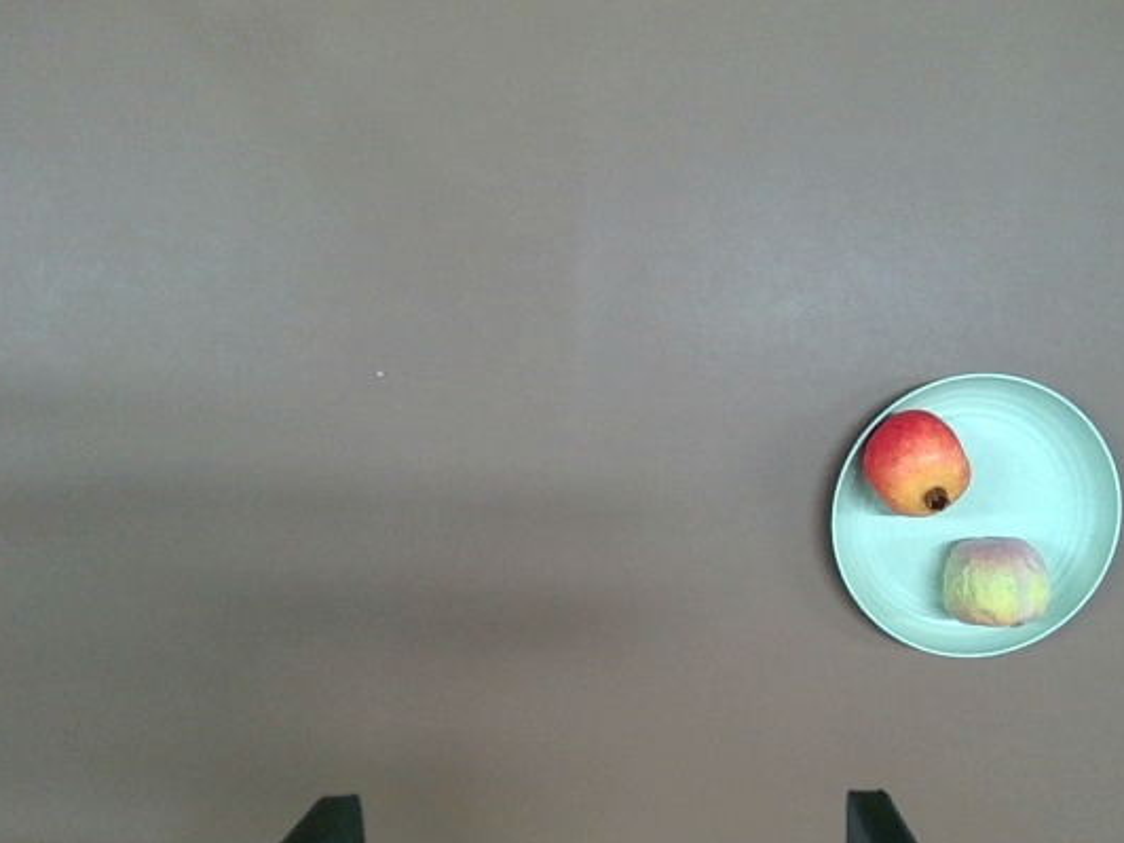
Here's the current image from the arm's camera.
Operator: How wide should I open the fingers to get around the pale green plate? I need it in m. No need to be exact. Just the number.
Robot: 0.22
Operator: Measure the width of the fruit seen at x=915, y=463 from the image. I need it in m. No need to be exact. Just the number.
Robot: 0.07
